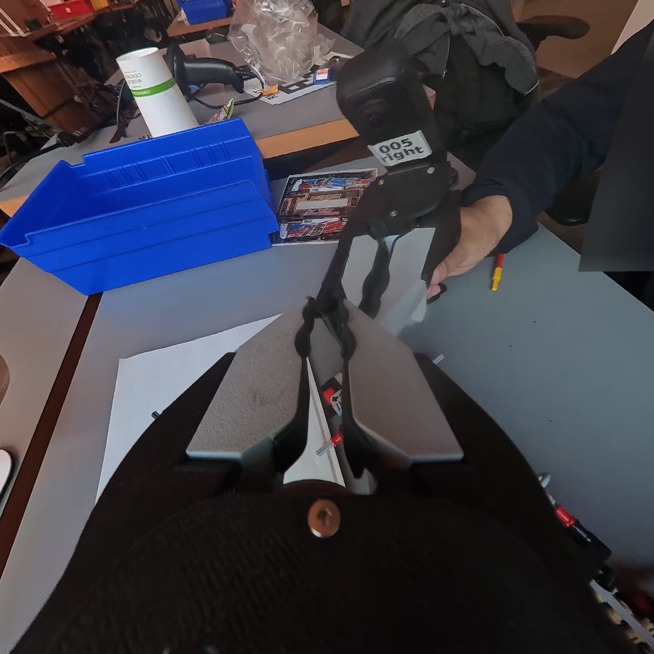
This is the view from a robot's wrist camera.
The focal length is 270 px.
the red-yellow pin at column 497, row 272 or point column 277, row 404 nearer to camera
Reply in plain English.
Comparing the red-yellow pin at column 497, row 272 with point column 277, row 404, the nearer to the camera is point column 277, row 404.

Estimate the distance from the camera to the sticker sheet at column 318, row 205. (in cm) Reply in plain English.
Measured from the camera, the sticker sheet at column 318, row 205 is 43.5 cm away.

Distance of the blue bin at column 141, row 219 from the lens (cm)? Reply in plain English.
Along the camera's viewing axis, the blue bin at column 141, row 219 is 30.6 cm out.

How far from the camera would you say the white paper cup at column 155, row 92 is (cm)? Reply in plain English.
The distance from the camera to the white paper cup at column 155, row 92 is 41.8 cm.

What distance separates point column 33, row 526 from the camera (cm)? Reply in plain English.
The photo places point column 33, row 526 at a depth of 21.7 cm.

